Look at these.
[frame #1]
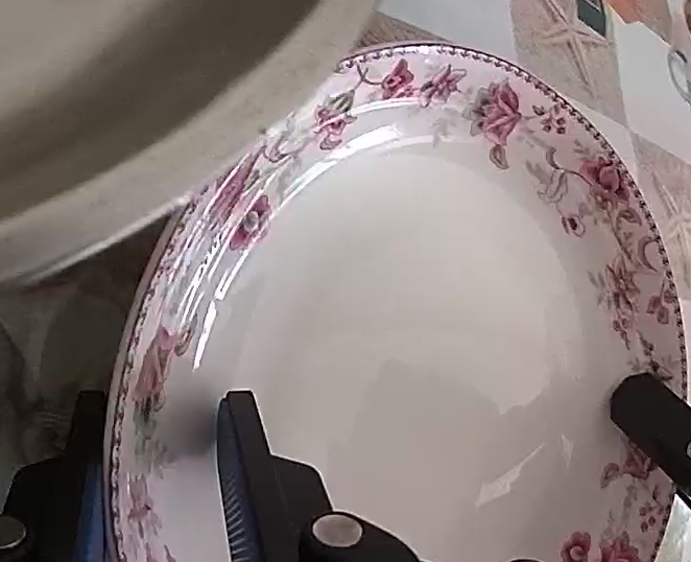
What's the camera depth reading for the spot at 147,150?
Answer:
approximately 0.070 m
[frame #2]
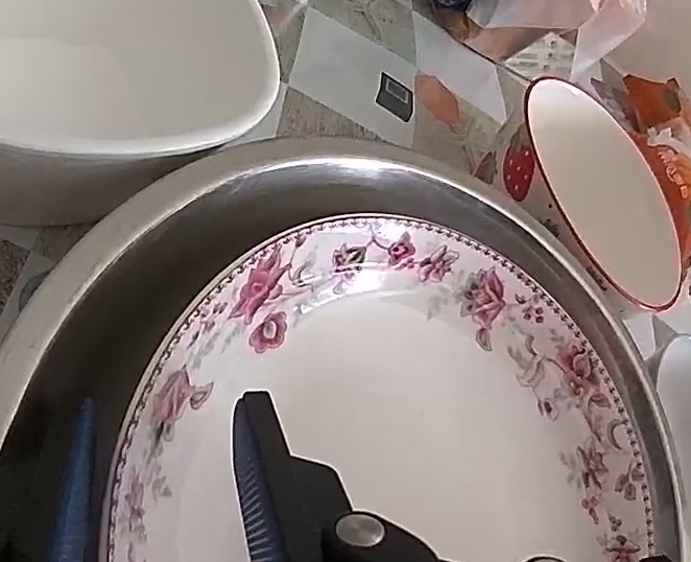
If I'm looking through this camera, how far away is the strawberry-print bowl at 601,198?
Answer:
approximately 0.315 m
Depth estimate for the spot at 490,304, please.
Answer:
approximately 0.206 m
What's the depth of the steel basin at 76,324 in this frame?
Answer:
approximately 0.116 m
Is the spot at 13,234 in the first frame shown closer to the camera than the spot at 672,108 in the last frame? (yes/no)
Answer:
yes
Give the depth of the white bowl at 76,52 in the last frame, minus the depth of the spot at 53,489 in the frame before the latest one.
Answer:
0.126 m
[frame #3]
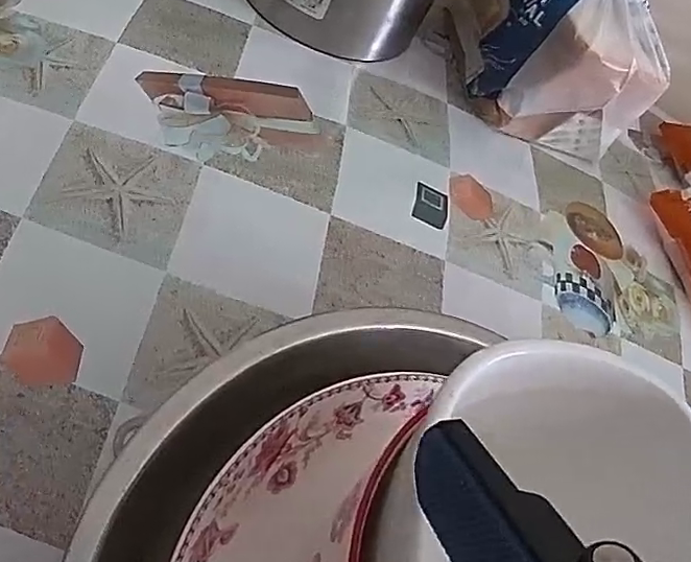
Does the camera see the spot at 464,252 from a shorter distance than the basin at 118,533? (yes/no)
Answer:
no
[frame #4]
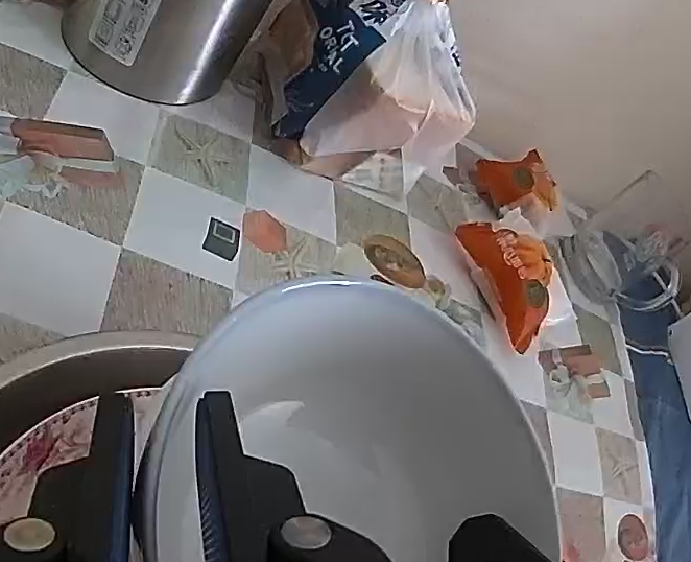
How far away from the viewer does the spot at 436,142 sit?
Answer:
approximately 0.428 m
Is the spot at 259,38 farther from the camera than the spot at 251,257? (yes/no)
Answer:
yes
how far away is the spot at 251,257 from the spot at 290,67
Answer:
approximately 0.141 m
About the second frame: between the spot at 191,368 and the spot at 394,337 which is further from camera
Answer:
the spot at 394,337
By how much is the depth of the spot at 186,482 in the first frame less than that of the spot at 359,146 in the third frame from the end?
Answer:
0.058 m
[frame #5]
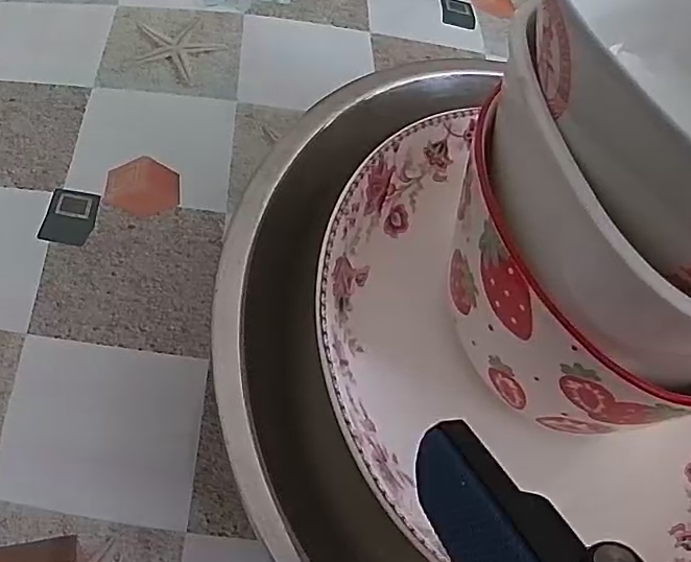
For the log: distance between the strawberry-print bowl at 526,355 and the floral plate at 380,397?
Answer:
approximately 0.048 m
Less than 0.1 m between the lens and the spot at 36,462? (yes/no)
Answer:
no
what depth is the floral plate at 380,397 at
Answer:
approximately 0.189 m
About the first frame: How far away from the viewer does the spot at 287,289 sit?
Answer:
approximately 0.140 m
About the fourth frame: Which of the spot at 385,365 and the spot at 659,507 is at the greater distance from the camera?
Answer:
the spot at 659,507
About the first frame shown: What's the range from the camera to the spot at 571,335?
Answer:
approximately 0.189 m
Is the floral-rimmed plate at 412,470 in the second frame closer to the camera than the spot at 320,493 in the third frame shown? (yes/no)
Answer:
yes
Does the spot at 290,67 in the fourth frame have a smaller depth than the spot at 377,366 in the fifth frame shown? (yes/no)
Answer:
no
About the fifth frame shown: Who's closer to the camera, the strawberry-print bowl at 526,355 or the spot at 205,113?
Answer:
the strawberry-print bowl at 526,355
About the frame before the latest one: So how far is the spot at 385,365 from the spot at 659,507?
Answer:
approximately 0.482 m
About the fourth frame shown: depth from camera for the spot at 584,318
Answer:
approximately 0.575 m
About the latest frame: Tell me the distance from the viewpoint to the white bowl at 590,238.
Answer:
approximately 0.124 m
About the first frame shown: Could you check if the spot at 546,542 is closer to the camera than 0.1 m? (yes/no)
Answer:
no
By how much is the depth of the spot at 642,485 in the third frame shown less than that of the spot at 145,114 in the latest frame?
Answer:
0.087 m
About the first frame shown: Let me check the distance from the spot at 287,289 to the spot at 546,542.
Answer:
approximately 0.115 m
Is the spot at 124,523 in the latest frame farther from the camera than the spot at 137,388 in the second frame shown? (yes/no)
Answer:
yes
